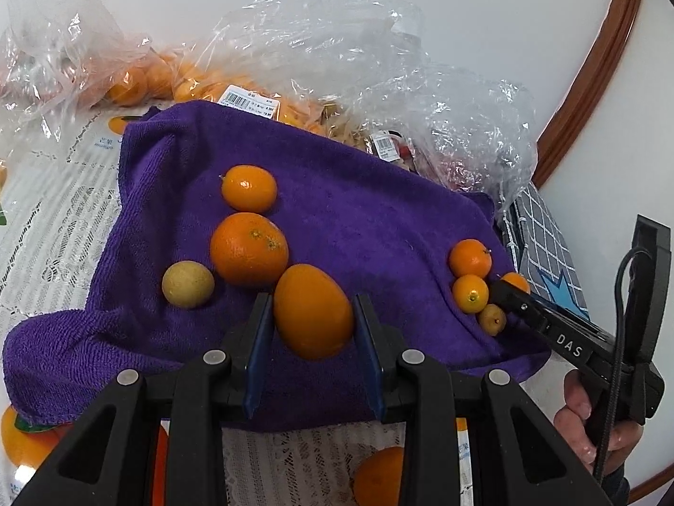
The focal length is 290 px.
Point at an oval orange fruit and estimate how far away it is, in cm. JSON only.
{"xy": [313, 311], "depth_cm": 10.5}
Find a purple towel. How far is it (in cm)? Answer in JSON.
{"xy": [365, 211], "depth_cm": 25.8}
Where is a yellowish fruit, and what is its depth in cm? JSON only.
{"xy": [188, 283], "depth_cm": 12.2}
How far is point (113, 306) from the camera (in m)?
0.090
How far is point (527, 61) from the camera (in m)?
0.380
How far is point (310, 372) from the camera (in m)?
0.136
